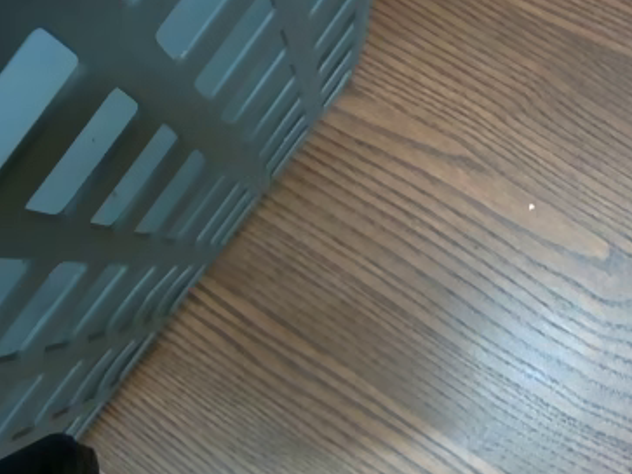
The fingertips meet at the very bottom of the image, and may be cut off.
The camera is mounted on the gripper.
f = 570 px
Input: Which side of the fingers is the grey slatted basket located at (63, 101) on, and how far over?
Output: Left 5.3 cm.
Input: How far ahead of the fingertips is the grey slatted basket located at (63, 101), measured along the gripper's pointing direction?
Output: 3.4 cm.
